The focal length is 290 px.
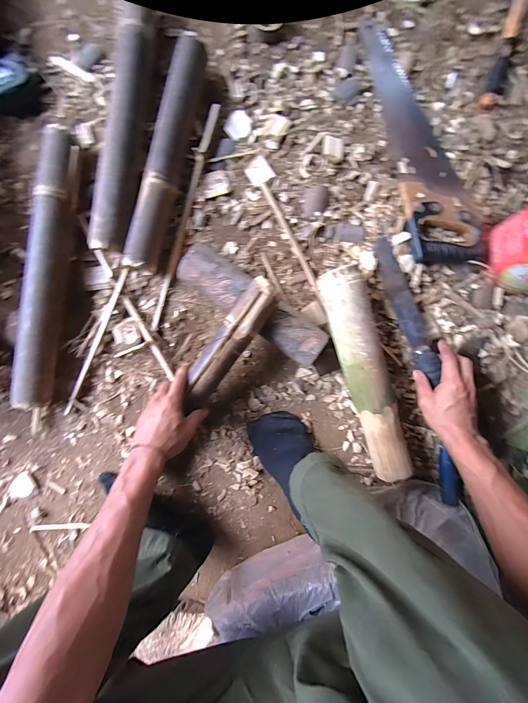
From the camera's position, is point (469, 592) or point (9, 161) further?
point (9, 161)

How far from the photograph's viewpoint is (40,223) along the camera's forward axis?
0.47 metres

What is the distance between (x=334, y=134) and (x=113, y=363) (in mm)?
587

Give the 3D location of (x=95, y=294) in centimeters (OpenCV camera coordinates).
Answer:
(-31.6, -10.7, 53.6)

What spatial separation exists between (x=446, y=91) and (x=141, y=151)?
567 mm

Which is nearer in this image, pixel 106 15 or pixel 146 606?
pixel 146 606

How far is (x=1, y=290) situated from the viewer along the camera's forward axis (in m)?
0.52

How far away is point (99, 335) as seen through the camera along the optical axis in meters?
0.51

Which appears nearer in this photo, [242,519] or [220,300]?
[220,300]

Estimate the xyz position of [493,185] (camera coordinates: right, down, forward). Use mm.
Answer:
(416, -302, 520)

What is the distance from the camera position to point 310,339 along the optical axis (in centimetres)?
47.5

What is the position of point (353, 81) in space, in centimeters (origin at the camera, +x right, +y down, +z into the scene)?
(16.5, -49.7, 52.7)

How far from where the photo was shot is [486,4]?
539 mm

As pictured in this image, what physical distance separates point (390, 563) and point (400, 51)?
0.81 m

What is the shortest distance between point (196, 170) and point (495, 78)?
575mm

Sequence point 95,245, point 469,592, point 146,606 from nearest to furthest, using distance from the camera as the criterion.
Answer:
point 469,592 → point 146,606 → point 95,245

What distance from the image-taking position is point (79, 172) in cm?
50.2

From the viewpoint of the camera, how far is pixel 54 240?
0.49 m

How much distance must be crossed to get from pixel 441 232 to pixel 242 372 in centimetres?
43.2

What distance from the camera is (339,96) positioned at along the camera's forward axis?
526 mm

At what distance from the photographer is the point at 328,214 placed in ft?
1.70

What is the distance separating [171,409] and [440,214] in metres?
0.54

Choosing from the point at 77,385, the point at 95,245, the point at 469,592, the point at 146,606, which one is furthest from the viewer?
the point at 77,385
